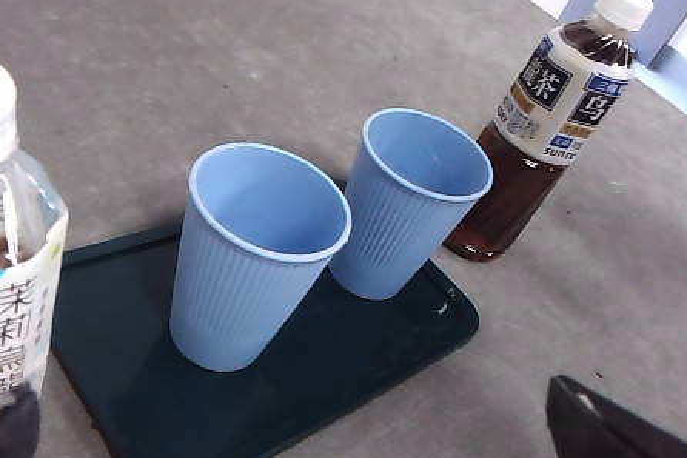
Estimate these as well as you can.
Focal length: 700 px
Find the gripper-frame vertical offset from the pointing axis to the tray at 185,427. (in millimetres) Estimate: 150 millimetres down.
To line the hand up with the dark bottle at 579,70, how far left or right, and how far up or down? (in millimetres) Just 169 millimetres right and 15 millimetres up.
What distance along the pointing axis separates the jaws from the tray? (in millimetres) I'd say 199 millimetres.
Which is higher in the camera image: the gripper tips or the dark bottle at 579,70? The dark bottle at 579,70 is higher in the camera image.
